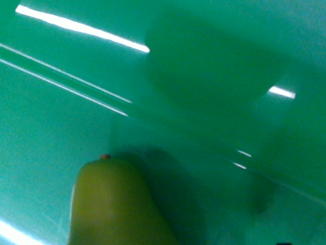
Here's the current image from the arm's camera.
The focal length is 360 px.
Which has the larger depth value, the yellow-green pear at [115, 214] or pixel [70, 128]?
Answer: Pixel [70, 128].
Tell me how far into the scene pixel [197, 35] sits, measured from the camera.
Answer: About 18.0 cm.
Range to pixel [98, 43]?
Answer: About 18.1 cm.
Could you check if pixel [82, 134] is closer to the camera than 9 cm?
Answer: No.
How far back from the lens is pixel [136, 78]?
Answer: About 18.0 cm.
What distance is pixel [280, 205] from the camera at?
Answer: About 17.9 cm.
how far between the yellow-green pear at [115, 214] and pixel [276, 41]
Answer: About 11.2 cm.
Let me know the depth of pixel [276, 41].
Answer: About 17.9 cm.
